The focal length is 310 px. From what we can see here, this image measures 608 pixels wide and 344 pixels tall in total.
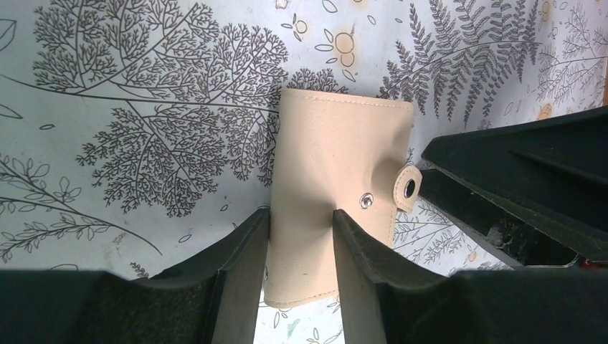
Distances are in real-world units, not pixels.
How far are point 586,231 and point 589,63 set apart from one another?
25.5 cm

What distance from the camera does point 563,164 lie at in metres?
0.13

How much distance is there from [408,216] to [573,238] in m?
0.09

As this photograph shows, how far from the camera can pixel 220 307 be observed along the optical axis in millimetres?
64

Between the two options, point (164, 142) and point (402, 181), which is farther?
point (402, 181)

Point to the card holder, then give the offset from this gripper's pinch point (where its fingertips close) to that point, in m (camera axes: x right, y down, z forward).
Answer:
(343, 144), offset (0.020, -0.033, -0.007)

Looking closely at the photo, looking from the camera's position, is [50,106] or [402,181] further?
[402,181]

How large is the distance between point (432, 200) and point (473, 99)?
79mm

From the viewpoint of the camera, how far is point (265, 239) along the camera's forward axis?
5.25 inches

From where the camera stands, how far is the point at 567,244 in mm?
121

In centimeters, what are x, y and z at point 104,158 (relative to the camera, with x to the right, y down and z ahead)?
(-7.5, -0.6, 11.4)

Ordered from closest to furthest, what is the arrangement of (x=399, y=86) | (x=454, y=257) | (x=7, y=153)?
(x=7, y=153)
(x=399, y=86)
(x=454, y=257)

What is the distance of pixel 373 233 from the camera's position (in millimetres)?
169

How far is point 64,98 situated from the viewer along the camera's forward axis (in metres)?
0.10

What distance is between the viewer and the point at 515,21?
0.21 meters

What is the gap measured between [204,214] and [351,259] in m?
0.07

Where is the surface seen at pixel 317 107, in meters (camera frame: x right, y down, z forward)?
(0.005, -0.029, 0.132)

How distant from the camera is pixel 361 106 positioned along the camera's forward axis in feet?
0.47
